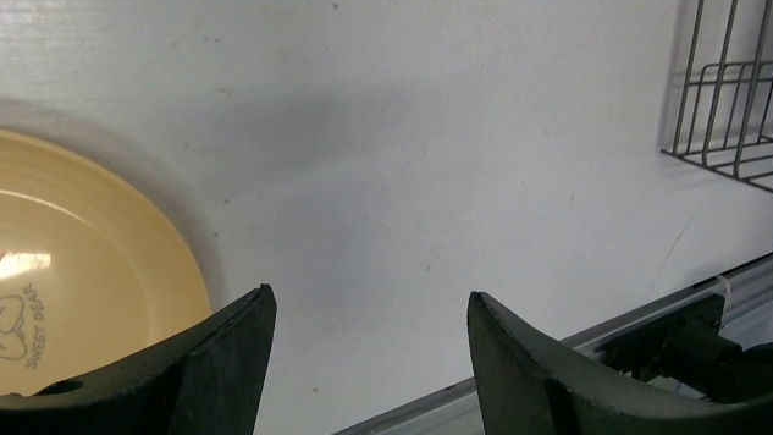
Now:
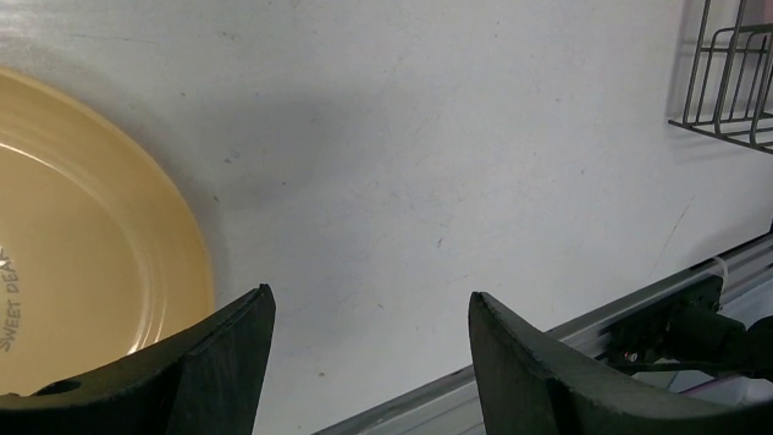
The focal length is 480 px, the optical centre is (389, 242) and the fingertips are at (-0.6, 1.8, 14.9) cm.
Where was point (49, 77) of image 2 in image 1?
[54, 135]
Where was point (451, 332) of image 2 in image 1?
[441, 351]
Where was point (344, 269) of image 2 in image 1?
[336, 294]
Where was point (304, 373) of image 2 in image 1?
[298, 388]
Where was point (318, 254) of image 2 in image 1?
[310, 280]
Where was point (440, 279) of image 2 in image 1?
[428, 303]
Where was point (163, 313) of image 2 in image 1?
[167, 334]
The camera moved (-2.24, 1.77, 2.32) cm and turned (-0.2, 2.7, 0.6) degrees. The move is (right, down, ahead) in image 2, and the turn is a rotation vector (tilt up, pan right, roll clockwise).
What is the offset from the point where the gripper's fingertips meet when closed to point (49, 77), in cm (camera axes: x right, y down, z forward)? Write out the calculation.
In image 1: (54, 135)
Lens distortion: small
Corrected for the turn = (54, 135) rotated by (0.2, -2.7, -0.6) degrees = (18, 133)
Shift in y = 133 − 77 = 56 px
Pixels from centre = 133 − 242 = -109 px
Depth = (focal length × move down − pixels from centre × move ahead) ÷ shift = (480 × 1.77 − (-109) × 2.32) ÷ 56 = (849.6 − (-252.88)) ÷ 56 = 1102.48 ÷ 56 = 19.7 cm
Right of the camera ≈ -14.2 cm
Down from the camera ≈ -6.8 cm
Offset = (right, down, depth) − fingertips = (-14.2, -6.8, 19.7) − (-0.6, 1.8, 14.9) = (-13.6, -8.6, 4.8) cm
Between the fingers? no
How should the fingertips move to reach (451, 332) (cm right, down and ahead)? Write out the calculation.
In image 1: (441, 351)
Lens distortion: small
Corrected for the turn = (441, 351) rotated by (0.2, -2.7, -0.6) degrees = (419, 348)
Shift in x = 419 − 451 = -32 px
Pixels from centre = 419 − 389 = 30 px
Depth = (focal length × move right − pixels from centre × move ahead) ÷ shift = (480 × (-2.24) − 30 × 2.32) ÷ (-32) = (-1075.2 − 69.6) ÷ (-32) = -1144.8 ÷ (-32) = 35.8 cm
Right of the camera = (x − centre x) × depth ÷ focal length = (451 − 389) × 35.8 ÷ 480 = 4.6 cm
Down from the camera = (y − centre y) × depth ÷ focal length = (332 − 242) × 35.8 ÷ 480 = 6.7 cm
Offset = (right, down, depth) − fingertips = (4.6, 6.7, 35.8) − (-0.6, 1.8, 14.9) = (5.2, 4.9, 20.9) cm
Between the fingers? no
